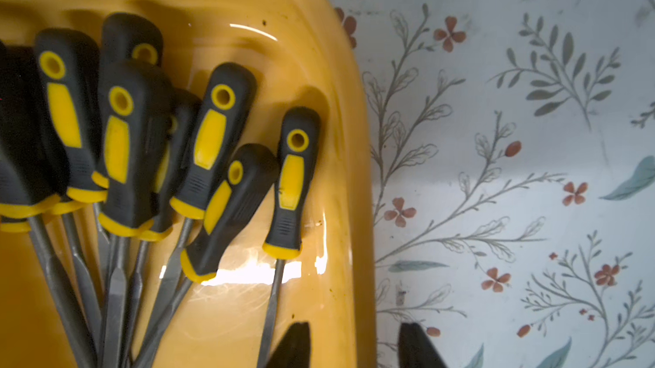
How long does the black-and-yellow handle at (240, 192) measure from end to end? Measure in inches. about 2.5 inches
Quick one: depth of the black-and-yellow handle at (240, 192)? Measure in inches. about 4.4 inches
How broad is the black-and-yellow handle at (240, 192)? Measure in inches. about 0.6 inches
